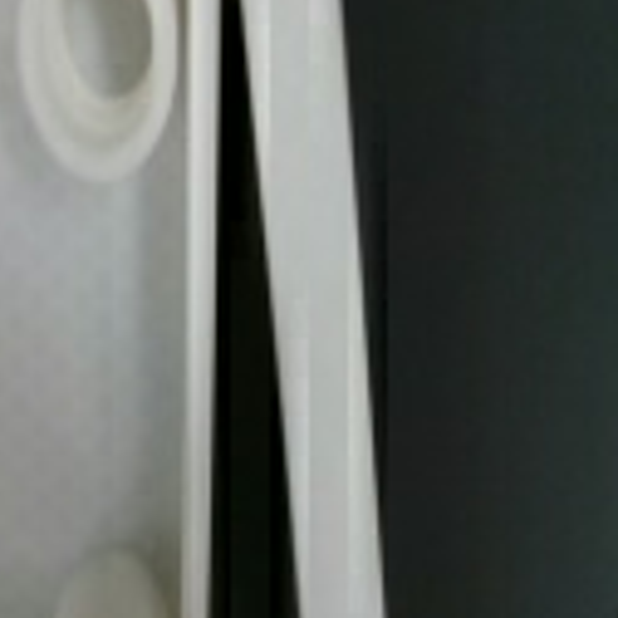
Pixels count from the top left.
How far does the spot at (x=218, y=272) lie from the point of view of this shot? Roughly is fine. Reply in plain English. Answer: Somewhere near 8 inches.
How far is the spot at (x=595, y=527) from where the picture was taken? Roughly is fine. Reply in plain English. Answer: Somewhere near 9 inches.
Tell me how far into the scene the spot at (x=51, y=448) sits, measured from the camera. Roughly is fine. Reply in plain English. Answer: Approximately 8 inches.
